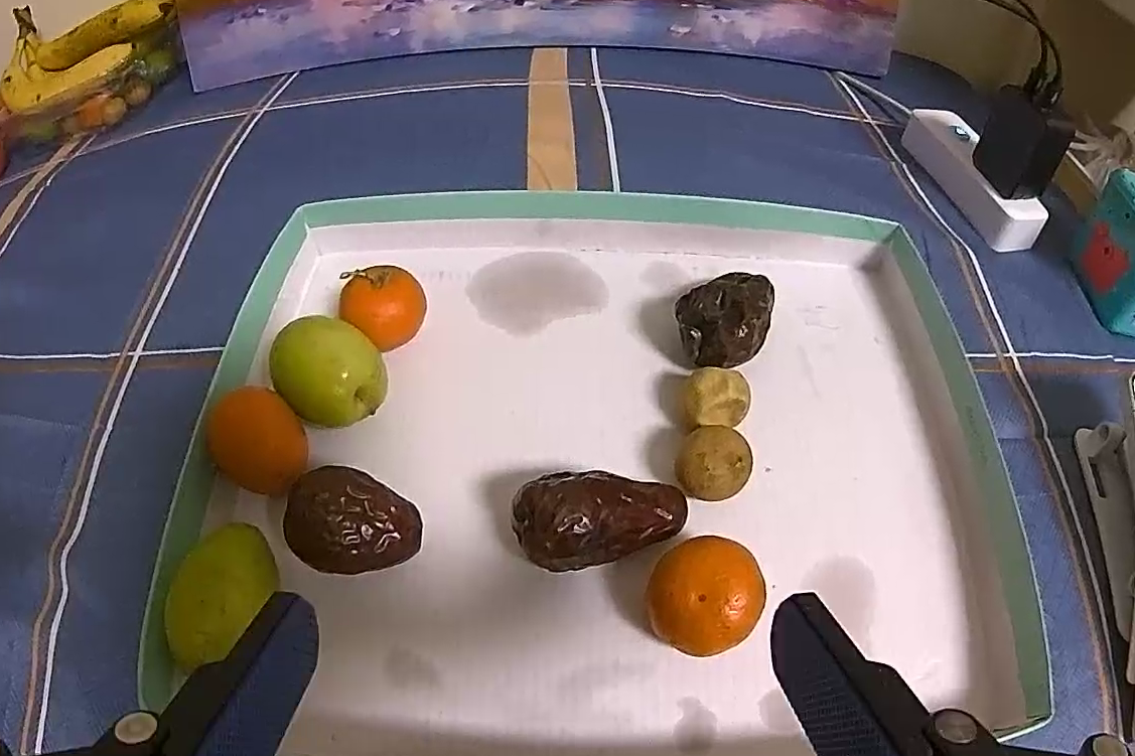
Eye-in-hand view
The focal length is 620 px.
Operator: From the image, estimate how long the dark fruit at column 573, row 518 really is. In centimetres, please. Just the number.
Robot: 5.4
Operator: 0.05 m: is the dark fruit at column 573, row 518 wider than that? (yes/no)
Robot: no
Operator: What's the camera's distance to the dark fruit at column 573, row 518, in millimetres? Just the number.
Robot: 175
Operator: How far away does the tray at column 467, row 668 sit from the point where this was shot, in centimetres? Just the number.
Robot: 18.1
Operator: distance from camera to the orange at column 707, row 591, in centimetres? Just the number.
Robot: 16.4
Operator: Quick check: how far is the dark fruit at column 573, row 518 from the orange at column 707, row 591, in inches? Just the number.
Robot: 1.7
